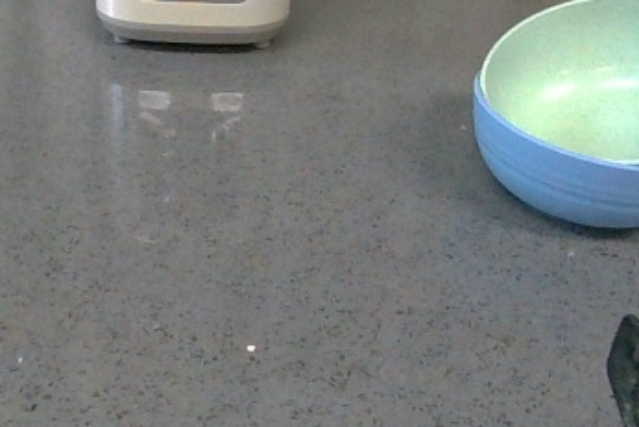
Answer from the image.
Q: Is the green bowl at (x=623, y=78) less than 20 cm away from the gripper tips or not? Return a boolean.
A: false
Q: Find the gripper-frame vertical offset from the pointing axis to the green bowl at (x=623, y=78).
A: 9.2 cm down
